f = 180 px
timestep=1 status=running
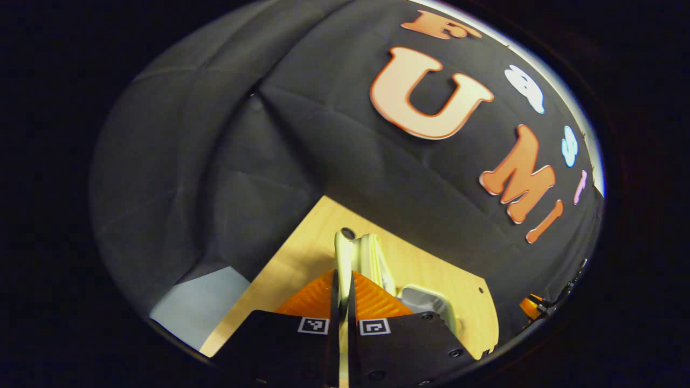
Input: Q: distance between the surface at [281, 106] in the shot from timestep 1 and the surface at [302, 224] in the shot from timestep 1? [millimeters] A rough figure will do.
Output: My estimate is 473mm.
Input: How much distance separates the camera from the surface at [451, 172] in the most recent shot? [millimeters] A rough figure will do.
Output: Roughly 500mm.
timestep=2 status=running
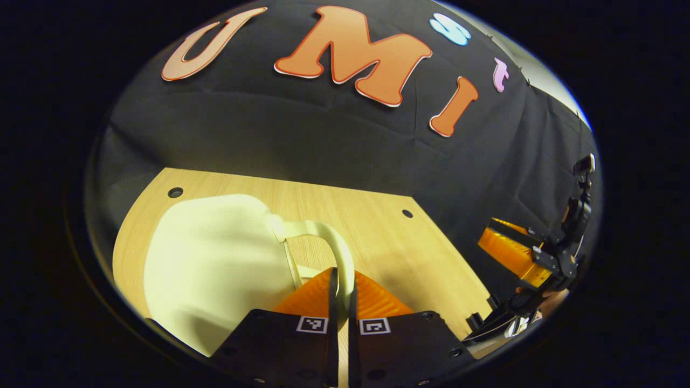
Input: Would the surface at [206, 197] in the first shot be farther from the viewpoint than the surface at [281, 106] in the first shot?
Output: Yes
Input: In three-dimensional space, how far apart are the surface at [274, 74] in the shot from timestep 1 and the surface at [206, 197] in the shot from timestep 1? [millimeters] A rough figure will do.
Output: Straight line: 649mm.
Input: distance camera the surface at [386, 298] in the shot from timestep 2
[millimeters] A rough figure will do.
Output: Looks like 91mm.
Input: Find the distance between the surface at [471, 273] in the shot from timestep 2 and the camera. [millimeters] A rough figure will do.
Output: It's about 553mm away.
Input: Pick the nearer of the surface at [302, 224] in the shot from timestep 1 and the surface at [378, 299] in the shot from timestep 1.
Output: It looks like the surface at [378, 299] in the shot from timestep 1 is nearer.
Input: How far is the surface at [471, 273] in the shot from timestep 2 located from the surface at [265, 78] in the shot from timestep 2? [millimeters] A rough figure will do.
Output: Looks like 1114mm.
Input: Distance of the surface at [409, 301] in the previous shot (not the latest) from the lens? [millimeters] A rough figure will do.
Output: Somewhere near 424mm.
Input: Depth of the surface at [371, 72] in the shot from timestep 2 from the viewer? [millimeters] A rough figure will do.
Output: The surface at [371, 72] in the shot from timestep 2 sits about 370mm away.
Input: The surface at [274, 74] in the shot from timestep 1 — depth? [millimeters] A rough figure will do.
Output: Looks like 414mm.
